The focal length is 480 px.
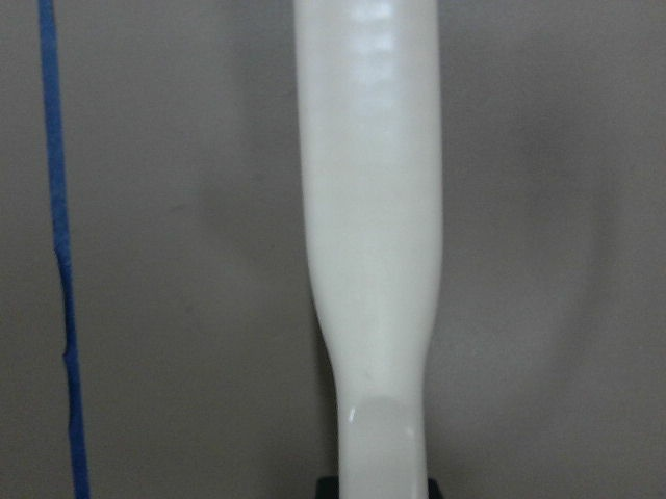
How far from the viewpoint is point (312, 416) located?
0.28 meters

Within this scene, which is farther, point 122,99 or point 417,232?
point 122,99

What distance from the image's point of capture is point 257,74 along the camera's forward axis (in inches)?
10.11

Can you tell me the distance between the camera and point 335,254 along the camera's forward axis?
0.13m

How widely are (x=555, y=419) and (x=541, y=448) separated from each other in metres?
0.02

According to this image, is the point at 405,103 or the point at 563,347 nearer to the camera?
the point at 405,103

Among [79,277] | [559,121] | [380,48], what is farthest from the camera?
[79,277]

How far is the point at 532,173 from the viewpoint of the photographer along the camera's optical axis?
255 mm

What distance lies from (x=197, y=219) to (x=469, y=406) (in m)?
0.19

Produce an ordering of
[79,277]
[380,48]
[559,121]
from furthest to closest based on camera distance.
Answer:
[79,277], [559,121], [380,48]

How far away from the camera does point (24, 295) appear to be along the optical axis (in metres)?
0.28

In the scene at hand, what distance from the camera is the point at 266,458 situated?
0.29 metres

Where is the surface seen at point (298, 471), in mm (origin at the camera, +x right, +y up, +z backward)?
(-22, -134, -288)

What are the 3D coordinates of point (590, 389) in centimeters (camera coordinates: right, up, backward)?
(14.3, -7.9, -26.9)

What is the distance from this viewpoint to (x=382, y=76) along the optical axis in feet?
0.41

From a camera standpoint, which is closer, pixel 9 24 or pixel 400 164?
pixel 400 164

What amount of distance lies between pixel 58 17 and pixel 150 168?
0.310 ft

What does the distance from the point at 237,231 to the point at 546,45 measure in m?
0.19

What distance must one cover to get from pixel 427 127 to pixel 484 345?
0.17 metres

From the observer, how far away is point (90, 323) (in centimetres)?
28.4

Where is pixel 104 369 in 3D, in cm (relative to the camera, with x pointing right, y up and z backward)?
(-13.7, -7.3, -28.8)

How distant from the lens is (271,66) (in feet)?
0.84

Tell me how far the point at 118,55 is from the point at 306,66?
177 mm
